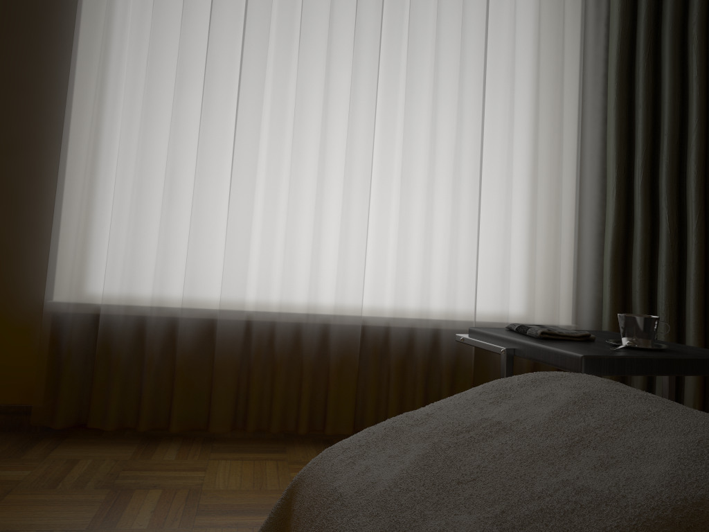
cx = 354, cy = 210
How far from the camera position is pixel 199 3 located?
2.37 metres

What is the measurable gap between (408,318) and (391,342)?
0.11 meters

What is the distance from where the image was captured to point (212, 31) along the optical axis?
2.34 meters

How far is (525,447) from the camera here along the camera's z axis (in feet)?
2.64

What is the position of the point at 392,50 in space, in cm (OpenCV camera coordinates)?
(15, -65, 246)

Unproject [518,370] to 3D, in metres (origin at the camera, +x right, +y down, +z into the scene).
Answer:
(0.66, 0.65, 2.47)

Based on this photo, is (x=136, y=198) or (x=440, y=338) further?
(x=440, y=338)

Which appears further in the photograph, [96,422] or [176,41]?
[176,41]

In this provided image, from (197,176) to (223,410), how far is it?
2.85 feet

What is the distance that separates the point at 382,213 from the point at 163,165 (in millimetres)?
857

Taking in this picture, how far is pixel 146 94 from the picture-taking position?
228 cm

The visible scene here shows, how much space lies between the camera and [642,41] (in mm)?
2439

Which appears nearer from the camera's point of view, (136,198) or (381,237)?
(136,198)

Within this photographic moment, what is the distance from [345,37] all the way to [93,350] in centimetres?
154

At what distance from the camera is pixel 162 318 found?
2250 millimetres

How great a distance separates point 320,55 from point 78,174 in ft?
3.36

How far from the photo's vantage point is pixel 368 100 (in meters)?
2.43

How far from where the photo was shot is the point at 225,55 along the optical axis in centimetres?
237

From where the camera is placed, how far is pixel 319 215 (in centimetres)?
235

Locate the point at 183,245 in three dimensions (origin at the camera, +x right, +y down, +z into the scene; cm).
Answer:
(-65, 13, 230)

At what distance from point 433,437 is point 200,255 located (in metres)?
1.53
